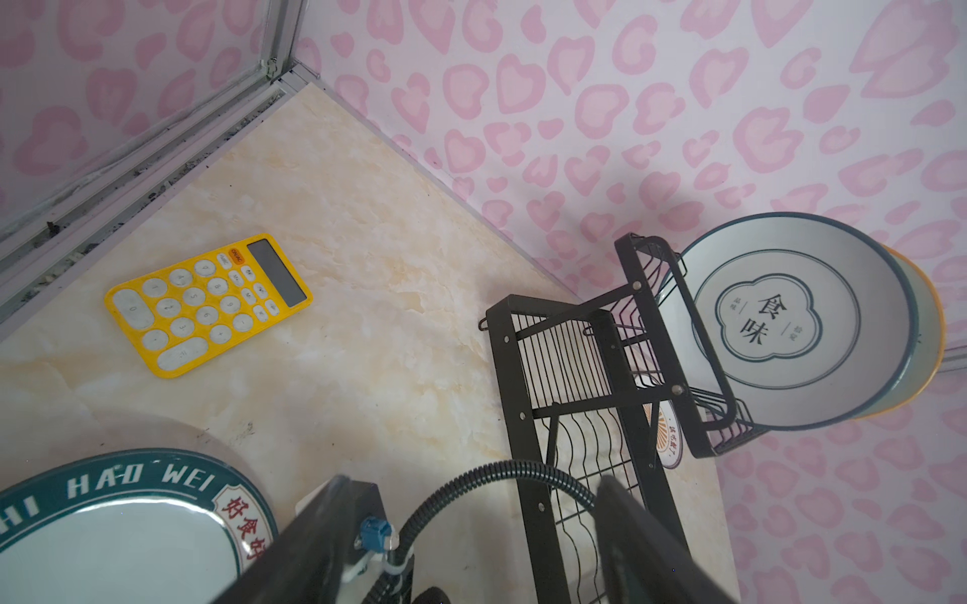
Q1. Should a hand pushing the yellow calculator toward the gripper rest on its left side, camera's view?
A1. yes

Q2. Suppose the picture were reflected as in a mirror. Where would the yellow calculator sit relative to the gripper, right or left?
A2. right

